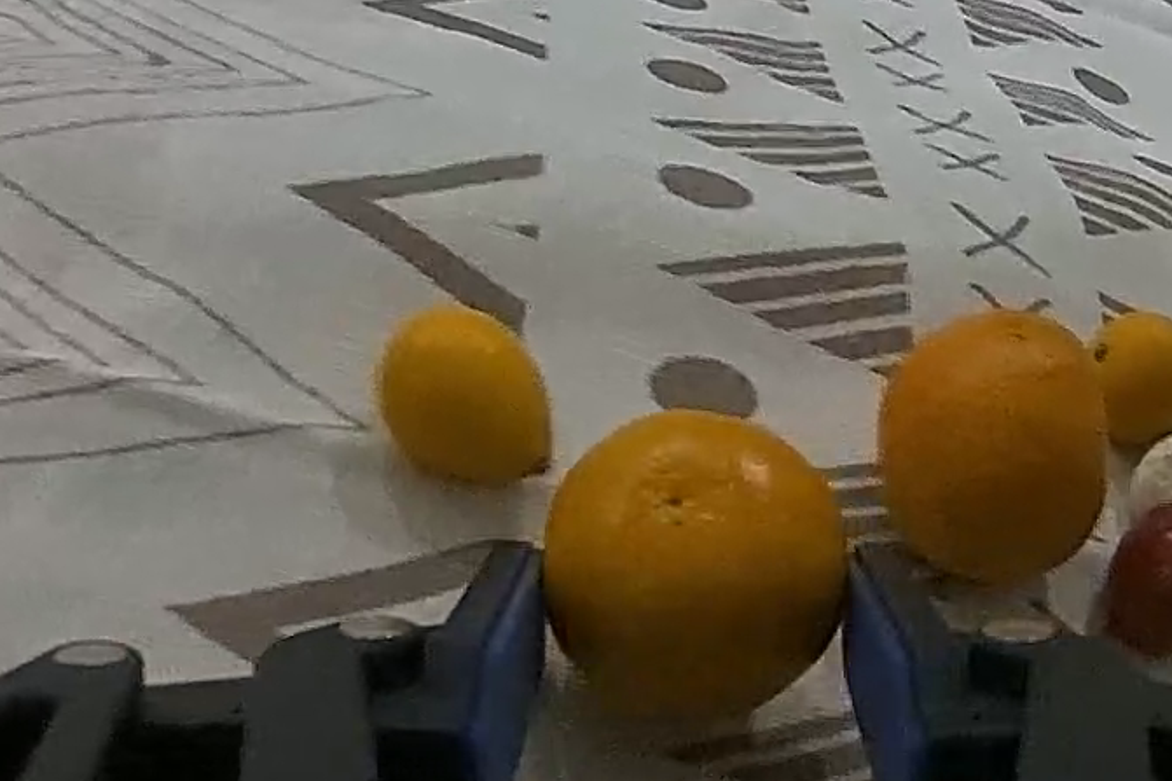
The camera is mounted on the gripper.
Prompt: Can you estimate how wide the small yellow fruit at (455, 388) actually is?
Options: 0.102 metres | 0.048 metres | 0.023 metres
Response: 0.023 metres

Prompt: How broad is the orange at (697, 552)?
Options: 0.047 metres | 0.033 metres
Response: 0.033 metres

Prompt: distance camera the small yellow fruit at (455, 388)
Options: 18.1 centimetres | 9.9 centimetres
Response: 18.1 centimetres

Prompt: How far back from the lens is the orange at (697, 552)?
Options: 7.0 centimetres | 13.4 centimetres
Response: 13.4 centimetres

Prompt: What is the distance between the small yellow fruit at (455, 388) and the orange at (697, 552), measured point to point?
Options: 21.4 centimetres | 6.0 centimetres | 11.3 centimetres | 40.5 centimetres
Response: 6.0 centimetres

